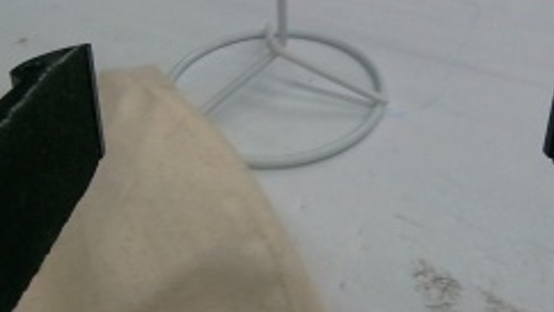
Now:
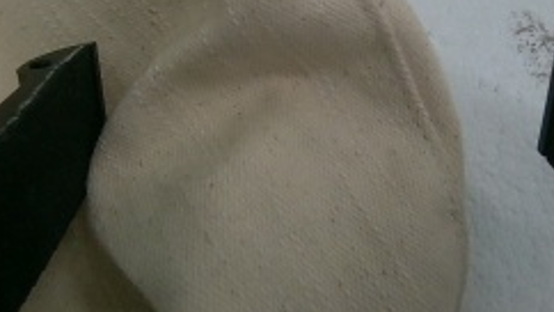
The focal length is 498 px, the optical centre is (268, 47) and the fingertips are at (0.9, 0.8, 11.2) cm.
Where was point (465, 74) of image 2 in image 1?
[379, 309]
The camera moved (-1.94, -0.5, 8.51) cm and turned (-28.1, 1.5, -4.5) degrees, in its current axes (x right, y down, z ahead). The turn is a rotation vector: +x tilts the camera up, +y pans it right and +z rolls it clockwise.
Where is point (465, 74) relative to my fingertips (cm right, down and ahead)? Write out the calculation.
Same point in image 1: (379, 309)
Lens distortion: small
Without the rotation = (379, 309) rotated by (28.1, -1.5, 4.5) degrees = (344, 50)
Parallax in x = 344 - 465 = -121 px
Pixels from centre = 344 - 268 = 76 px
Depth = (focal length * move right - pixels from centre * move ahead) / parallax = (498 * (-1.94) - 76 * 8.51) / (-121) = (-966.12 - 646.76) / (-121) = -1612.88 / (-121) = 13.3 cm
Right of the camera = (x - centre x) * depth / focal length = (465 - 268) * 13.3 / 498 = 5.3 cm
Down from the camera = (y - centre y) * depth / focal length = (74 - 47) * 13.3 / 498 = 0.7 cm
Offset = (right, down, depth) - fingertips = (5.3, 0.7, 13.3) - (0.9, 0.8, 11.2) = (4.4, -0.1, 2.1) cm
Between the fingers? no
